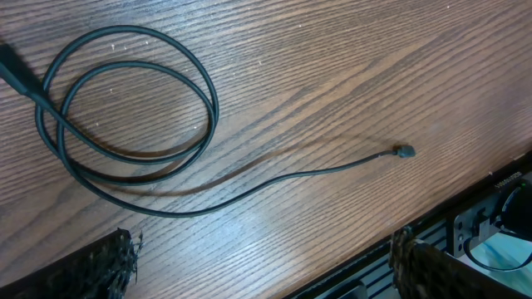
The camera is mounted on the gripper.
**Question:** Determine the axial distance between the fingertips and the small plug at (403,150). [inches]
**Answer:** around 7.1 in

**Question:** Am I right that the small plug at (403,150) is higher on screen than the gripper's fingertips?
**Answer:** yes

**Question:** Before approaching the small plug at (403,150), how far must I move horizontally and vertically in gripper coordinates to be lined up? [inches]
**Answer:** right by 5.6 in, then down by 2.0 in

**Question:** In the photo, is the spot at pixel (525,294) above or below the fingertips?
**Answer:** below

